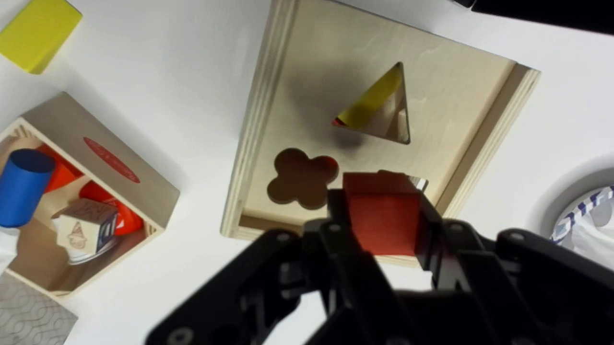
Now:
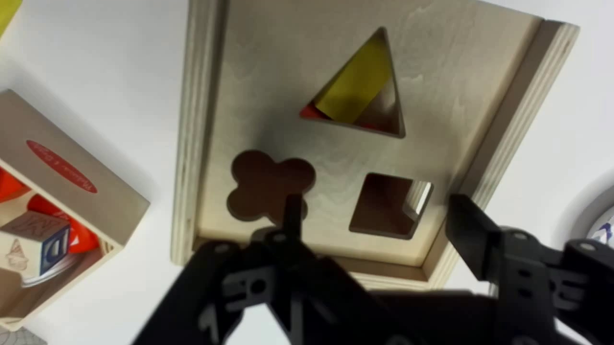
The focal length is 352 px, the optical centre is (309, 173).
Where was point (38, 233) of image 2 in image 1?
[95, 216]
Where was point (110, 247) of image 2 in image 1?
[153, 229]
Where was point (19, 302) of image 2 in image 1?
[66, 278]
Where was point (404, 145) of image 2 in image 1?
[408, 149]
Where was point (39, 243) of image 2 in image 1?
[98, 225]
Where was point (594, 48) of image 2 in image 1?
[562, 69]
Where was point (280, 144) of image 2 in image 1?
[314, 145]
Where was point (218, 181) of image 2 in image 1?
[262, 171]
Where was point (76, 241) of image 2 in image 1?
[121, 225]
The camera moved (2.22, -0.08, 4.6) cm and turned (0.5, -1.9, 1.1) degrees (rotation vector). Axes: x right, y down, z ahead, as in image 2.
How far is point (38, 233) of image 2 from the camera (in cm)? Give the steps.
In image 1: (95, 216)
Lens distortion: small
Without the rotation = (95, 216) rotated by (-0.5, 1.9, -1.1) degrees = (111, 222)
Disparity in x = 111 - 38 = 73 px
Pixels from centre = 111 - 309 = -198 px
Depth = (focal length * move right - pixels from centre * move ahead) / disparity = (352 * 2.22 - (-198) * 4.6) / 73 = (781.44 - (-910.8)) / 73 = 1692.24 / 73 = 23.2 cm
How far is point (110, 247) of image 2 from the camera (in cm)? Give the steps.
In image 1: (153, 229)
Lens distortion: small
Without the rotation = (153, 229) rotated by (-0.5, 1.9, -1.1) degrees = (168, 234)
Disparity in x = 168 - 110 = 58 px
Pixels from centre = 168 - 309 = -141 px
Depth = (focal length * move right - pixels from centre * move ahead) / disparity = (352 * 2.22 - (-141) * 4.6) / 58 = (781.44 - (-648.6)) / 58 = 1430.04 / 58 = 24.7 cm
